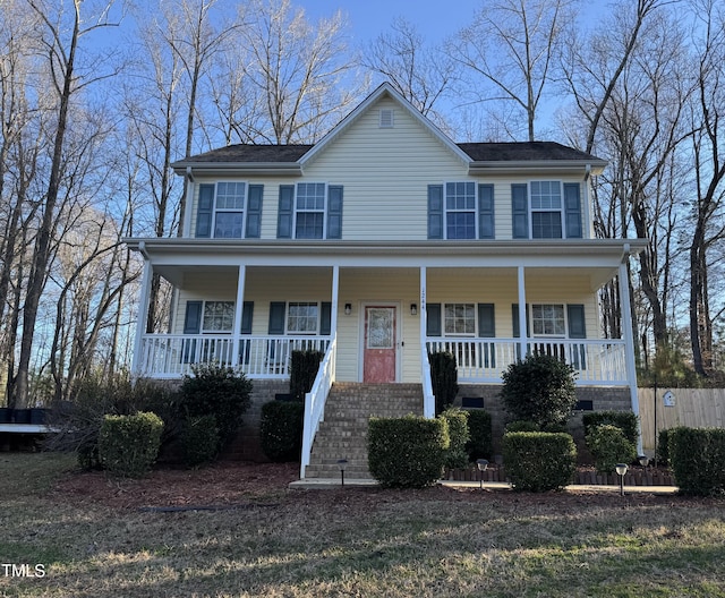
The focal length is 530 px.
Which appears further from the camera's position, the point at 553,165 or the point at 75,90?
the point at 75,90

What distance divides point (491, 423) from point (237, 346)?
218 inches

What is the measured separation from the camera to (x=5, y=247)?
2127cm

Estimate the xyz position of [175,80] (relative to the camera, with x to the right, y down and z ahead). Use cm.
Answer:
(-806, -937, 2283)

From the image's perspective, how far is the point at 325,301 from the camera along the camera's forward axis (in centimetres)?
1395

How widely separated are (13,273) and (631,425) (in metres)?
25.5

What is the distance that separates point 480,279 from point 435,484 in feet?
23.4

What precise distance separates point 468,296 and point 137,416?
27.8ft

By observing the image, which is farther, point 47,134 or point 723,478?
point 47,134

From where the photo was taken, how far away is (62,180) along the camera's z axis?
22.1 m

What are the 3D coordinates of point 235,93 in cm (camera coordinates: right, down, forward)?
(-589, -951, 2456)

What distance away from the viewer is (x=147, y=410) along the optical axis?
9266mm

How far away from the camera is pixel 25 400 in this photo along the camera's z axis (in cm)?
1592

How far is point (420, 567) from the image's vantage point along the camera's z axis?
426cm

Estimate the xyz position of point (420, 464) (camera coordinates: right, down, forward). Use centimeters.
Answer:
(77, 220, 703)

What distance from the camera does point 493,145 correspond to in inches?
625

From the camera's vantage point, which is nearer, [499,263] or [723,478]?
[723,478]

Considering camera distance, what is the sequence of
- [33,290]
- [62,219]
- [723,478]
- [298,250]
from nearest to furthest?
[723,478] < [298,250] < [33,290] < [62,219]

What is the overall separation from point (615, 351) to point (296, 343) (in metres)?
7.09

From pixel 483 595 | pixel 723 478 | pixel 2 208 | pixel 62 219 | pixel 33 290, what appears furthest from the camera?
pixel 62 219

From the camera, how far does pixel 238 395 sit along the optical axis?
10070 mm

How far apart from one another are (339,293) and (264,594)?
34.0 feet

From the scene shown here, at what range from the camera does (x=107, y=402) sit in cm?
890
